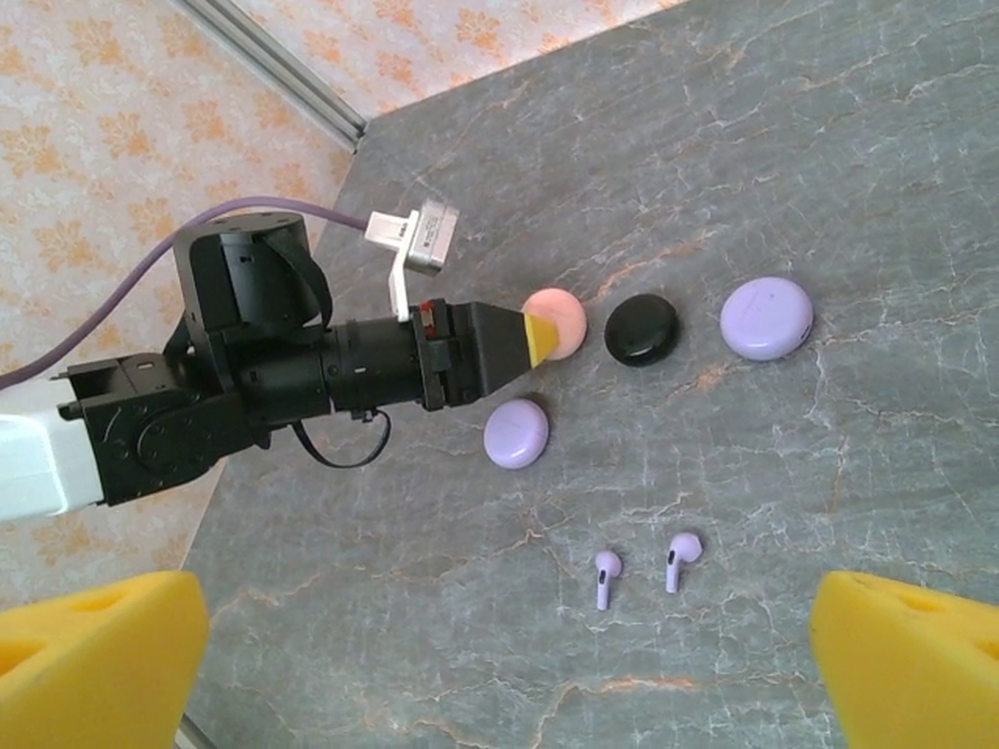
- Imagine wiping the image blank with a sideways stroke beginning at the left border. Does the earbud @ x=684, y=546 vanish ahead of the centre point?
= no
- If the photo were rotated 180 degrees, which side of the earbud @ x=684, y=546 would the purple disc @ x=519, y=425 be on, right or left?
= right
